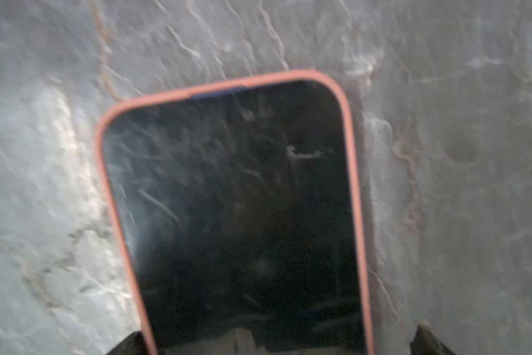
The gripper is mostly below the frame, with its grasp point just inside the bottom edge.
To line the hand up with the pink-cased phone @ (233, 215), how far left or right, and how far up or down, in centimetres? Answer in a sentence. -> Slide 1.2 cm left and 4.6 cm up.
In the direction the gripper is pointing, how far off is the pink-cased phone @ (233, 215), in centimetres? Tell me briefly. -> 0.9 cm ahead.
